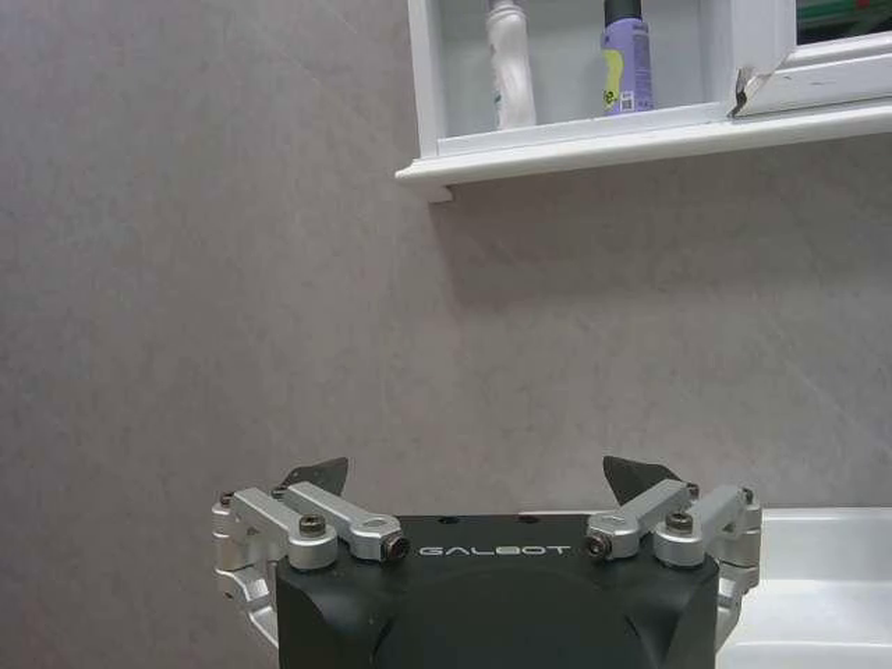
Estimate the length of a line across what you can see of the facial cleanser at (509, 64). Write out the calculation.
Actual size: about 3.6 cm
Edge pixels: (491, 66), (529, 62)
Size in pixels = sqrt((529 - 491)^2 + (66 - 62)^2) = 38 px
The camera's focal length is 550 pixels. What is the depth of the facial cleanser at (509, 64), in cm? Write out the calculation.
Depth = focal length * actual size / size in pixels = 550 * 3.6 / 38 = 52.1 cm
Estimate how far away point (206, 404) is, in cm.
70.7
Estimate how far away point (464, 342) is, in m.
0.634
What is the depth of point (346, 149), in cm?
63.8
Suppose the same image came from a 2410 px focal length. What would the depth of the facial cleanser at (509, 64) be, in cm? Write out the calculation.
Depth = focal length * actual size / size in pixels = 2410 * 3.6 / 38 = 228.3 cm
